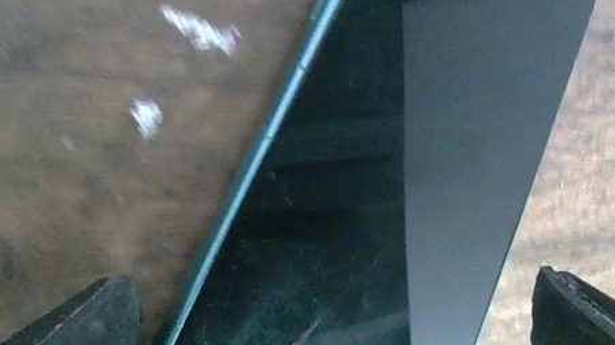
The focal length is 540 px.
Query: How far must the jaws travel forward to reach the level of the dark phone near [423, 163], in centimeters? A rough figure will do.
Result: The along-axis distance from the fingertips to the dark phone near [423, 163] works out to 4 cm.
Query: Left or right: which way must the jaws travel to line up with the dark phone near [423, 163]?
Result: Measured against the claw, the dark phone near [423, 163] lies right.
